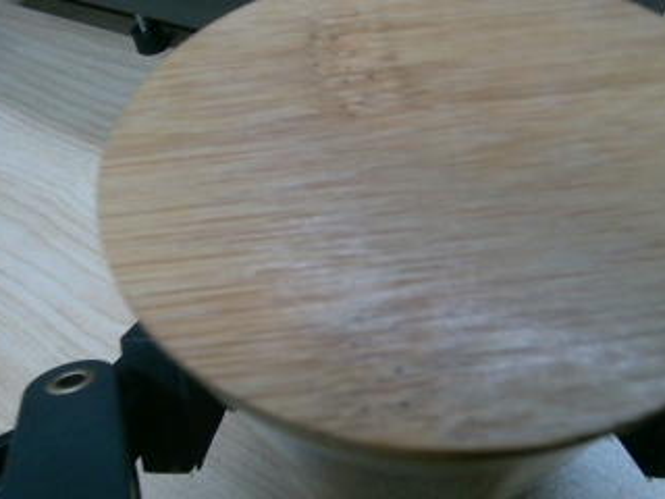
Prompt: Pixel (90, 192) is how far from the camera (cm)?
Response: 17.8 cm or so.

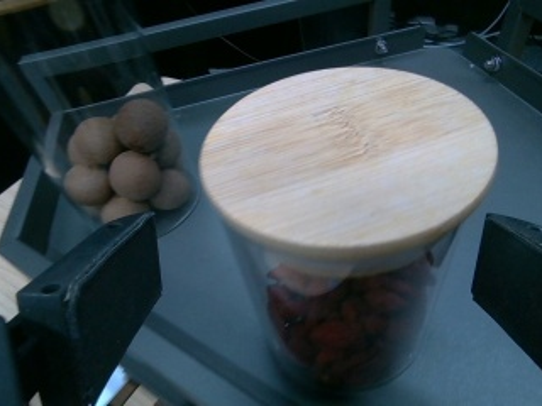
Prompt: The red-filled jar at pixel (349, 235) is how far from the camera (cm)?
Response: 6.6 cm or so.

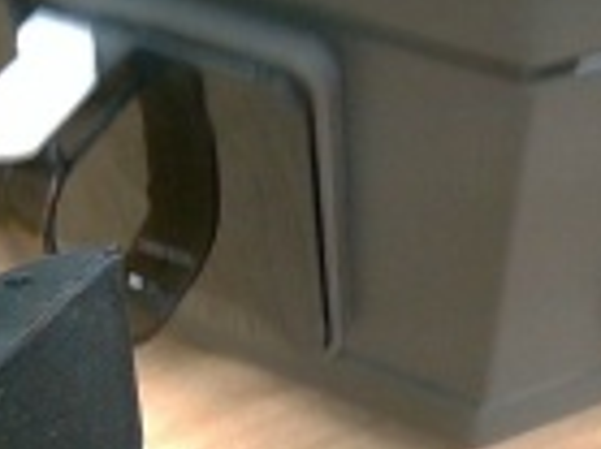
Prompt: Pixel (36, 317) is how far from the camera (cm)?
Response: 8.3 cm or so.

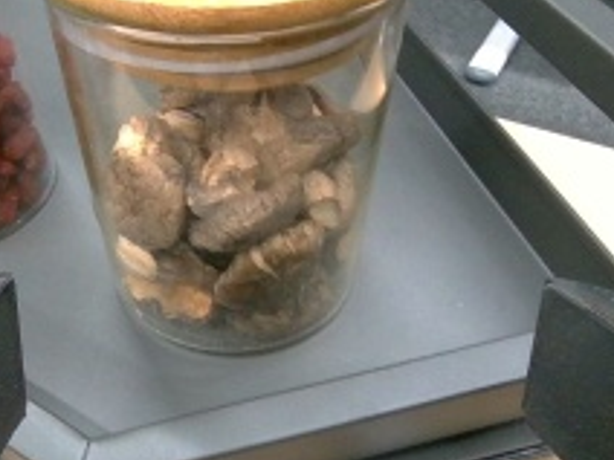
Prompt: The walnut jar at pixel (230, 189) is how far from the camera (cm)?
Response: 11.3 cm or so.

